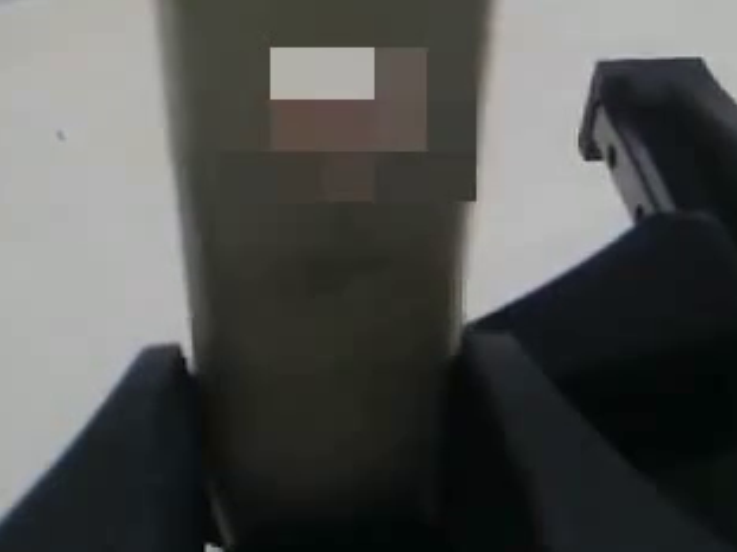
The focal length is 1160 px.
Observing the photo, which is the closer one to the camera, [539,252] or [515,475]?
[515,475]

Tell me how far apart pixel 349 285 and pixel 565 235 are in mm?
326

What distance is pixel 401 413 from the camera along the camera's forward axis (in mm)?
110

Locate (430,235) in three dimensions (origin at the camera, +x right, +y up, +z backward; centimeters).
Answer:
(0.5, 0.3, -9.5)

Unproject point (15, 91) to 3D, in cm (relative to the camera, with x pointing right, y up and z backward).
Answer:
(-13.0, 6.7, -42.0)

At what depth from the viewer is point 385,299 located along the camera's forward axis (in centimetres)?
10.0

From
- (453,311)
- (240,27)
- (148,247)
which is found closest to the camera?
(240,27)

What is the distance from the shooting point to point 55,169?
15.88 inches

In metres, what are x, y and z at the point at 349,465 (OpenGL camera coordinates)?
(-0.002, -0.018, -0.114)

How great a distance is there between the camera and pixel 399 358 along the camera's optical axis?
0.10 m

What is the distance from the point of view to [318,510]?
118mm

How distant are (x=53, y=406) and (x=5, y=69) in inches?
5.50

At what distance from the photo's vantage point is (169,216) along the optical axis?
39.9 cm

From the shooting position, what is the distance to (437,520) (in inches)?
4.84

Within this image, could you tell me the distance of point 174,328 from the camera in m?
0.38

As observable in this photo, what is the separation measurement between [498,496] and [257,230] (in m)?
0.03

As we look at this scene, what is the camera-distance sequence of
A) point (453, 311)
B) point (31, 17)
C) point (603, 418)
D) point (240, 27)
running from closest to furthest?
point (240, 27) < point (453, 311) < point (603, 418) < point (31, 17)

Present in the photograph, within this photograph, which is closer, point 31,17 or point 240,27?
point 240,27

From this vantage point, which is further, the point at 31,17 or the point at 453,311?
the point at 31,17

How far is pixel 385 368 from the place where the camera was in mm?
106

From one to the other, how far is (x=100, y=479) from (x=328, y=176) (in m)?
0.03

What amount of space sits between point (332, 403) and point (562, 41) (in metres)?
0.39
